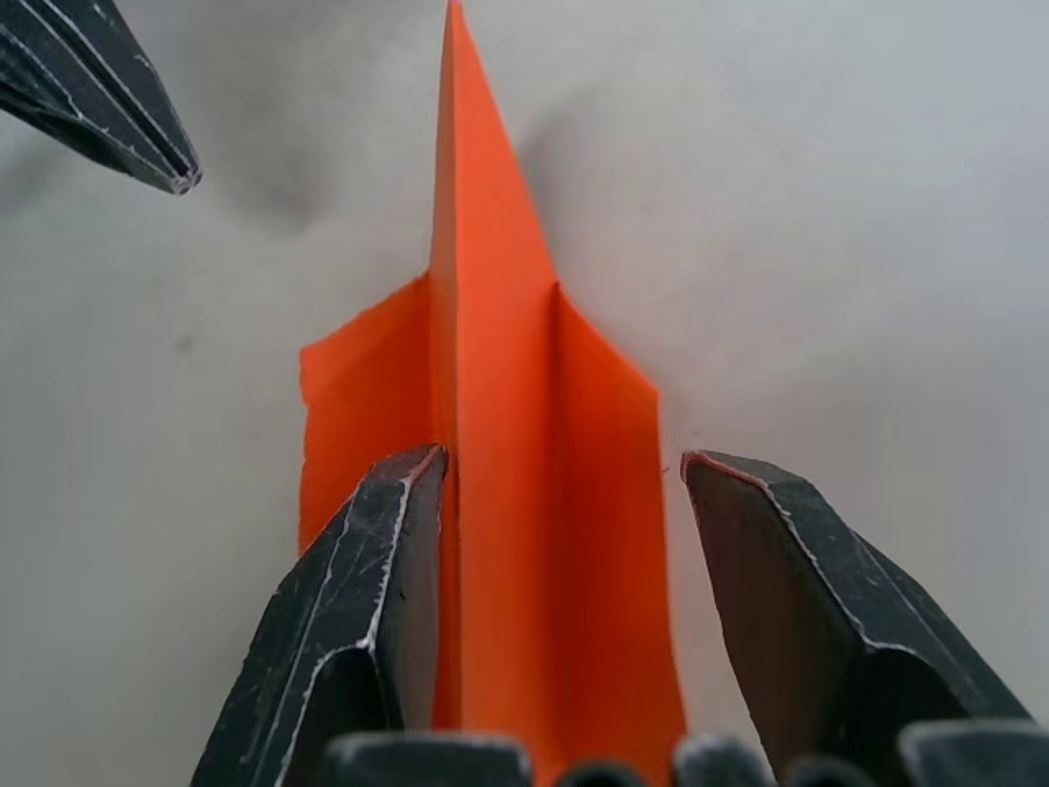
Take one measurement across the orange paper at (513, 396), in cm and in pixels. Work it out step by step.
Physical size: about 7.3 cm
Edge pixels: (309, 414), (650, 385)
Size in pixels = sqrt((650 - 309)^2 + (414 - 385)^2) = 342 px
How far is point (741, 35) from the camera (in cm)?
14.6
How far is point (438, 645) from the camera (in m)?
0.086
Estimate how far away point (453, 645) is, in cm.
8.8
